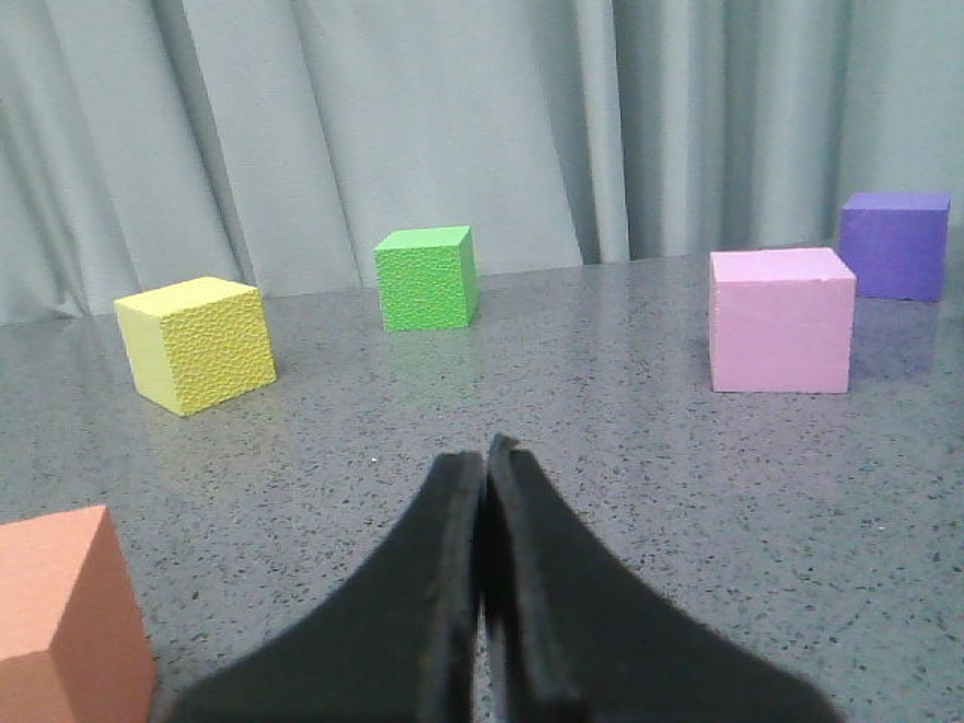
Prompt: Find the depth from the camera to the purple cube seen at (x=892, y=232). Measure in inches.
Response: 18.8

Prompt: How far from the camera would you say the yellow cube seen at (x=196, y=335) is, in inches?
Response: 16.2

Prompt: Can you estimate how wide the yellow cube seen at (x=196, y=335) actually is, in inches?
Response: 3.2

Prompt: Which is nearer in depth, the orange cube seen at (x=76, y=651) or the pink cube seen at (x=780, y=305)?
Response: orange cube

